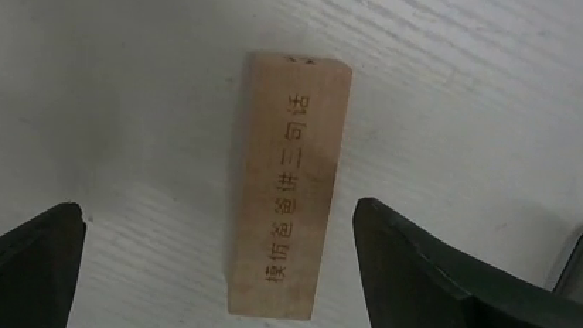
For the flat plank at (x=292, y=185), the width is 0.030 m.
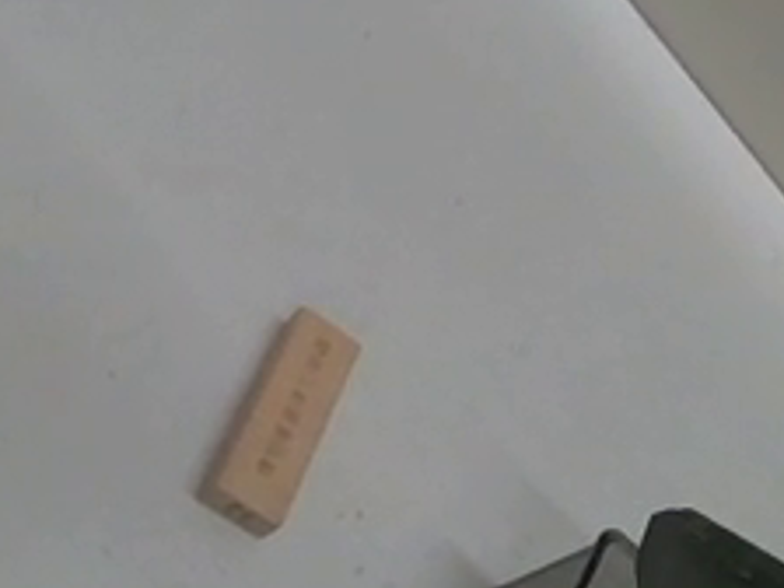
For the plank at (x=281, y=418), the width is 0.027 m.
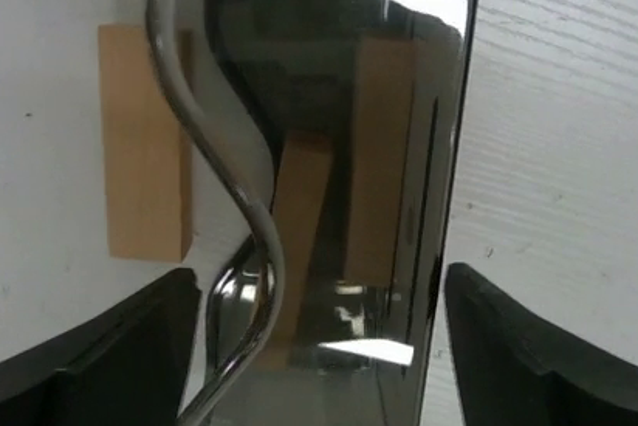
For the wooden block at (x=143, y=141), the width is 0.027 m.
